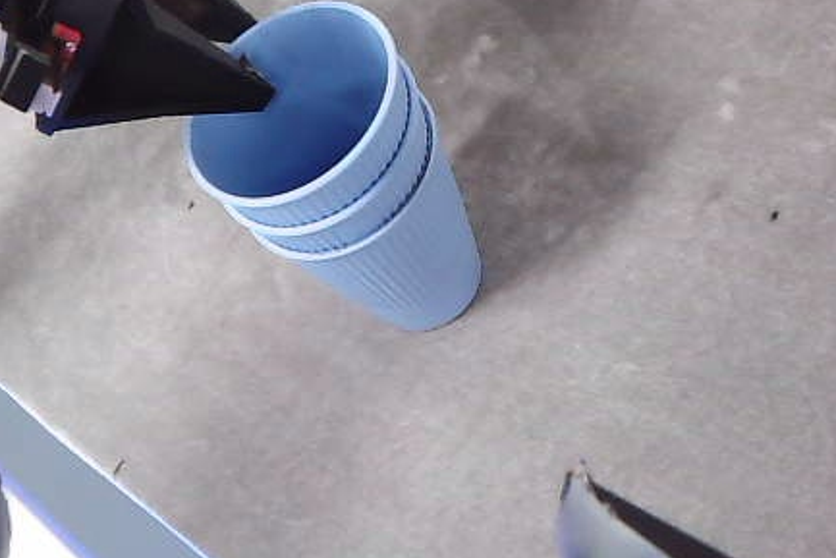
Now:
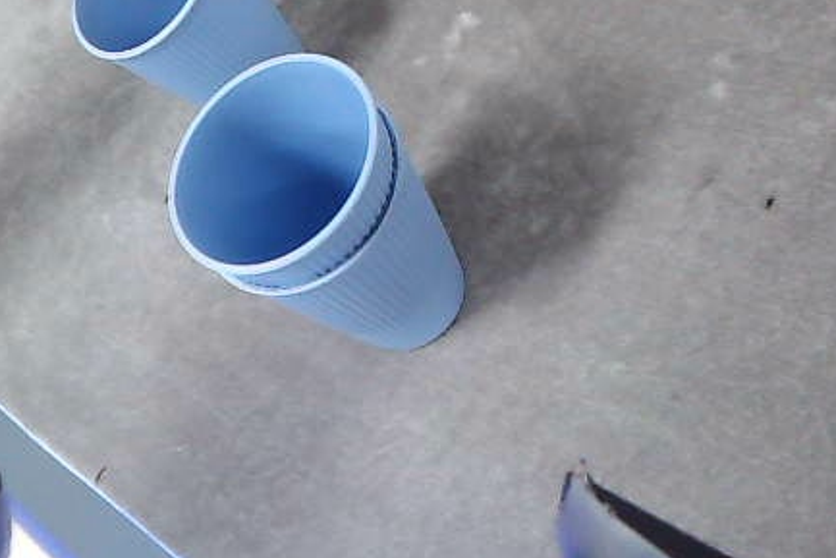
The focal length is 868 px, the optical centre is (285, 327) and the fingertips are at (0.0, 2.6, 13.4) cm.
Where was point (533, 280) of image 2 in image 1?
[548, 286]
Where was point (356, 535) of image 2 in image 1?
[371, 526]
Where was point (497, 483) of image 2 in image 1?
[511, 476]
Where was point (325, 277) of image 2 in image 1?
[352, 246]
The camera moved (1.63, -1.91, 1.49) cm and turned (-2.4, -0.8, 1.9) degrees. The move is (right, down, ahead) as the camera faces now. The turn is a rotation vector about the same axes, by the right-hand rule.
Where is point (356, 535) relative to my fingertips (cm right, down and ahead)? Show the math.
In image 1: (371, 526)
Lens distortion: small
Without the rotation = (371, 526) rotated by (2.4, 0.8, -1.9) degrees = (388, 485)
Shift in y = 485 − 535 = -50 px
Pixels from centre = 485 − 327 = 158 px
Depth = (focal length × move down − pixels from centre × move ahead) ÷ shift = (868 × (-1.91) − 158 × 1.49) ÷ (-50) = (-1657.88 − 235.42) ÷ (-50) = -1893.3 ÷ (-50) = 37.9 cm
Right of the camera = (x − centre x) × depth ÷ focal length = (356 − 285) × 37.9 ÷ 868 = 3.1 cm
Down from the camera = (y − centre y) × depth ÷ focal length = (535 − 327) × 37.9 ÷ 868 = 9.1 cm
Offset = (right, down, depth) − fingertips = (3.1, 9.1, 37.9) − (0.0, 2.6, 13.4) = (3.1, 6.5, 24.5) cm
Would closing now pinch that exact spot? no
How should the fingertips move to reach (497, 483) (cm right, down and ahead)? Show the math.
In image 1: (511, 476)
Lens distortion: small
Without the rotation = (511, 476) rotated by (2.4, 0.8, -1.9) degrees = (527, 432)
Shift in y = 432 − 483 = -51 px
Pixels from centre = 432 − 327 = 105 px
Depth = (focal length × move down − pixels from centre × move ahead) ÷ shift = (868 × (-1.91) − 105 × 1.49) ÷ (-51) = (-1657.88 − 156.45) ÷ (-51) = -1814.33 ÷ (-51) = 35.6 cm
Right of the camera = (x − centre x) × depth ÷ focal length = (497 − 285) × 35.6 ÷ 868 = 8.7 cm
Down from the camera = (y − centre y) × depth ÷ focal length = (483 − 327) × 35.6 ÷ 868 = 6.4 cm
Offset = (right, down, depth) − fingertips = (8.7, 6.4, 35.6) − (0.0, 2.6, 13.4) = (8.7, 3.8, 22.2) cm
Would closing now pinch that exact spot? no
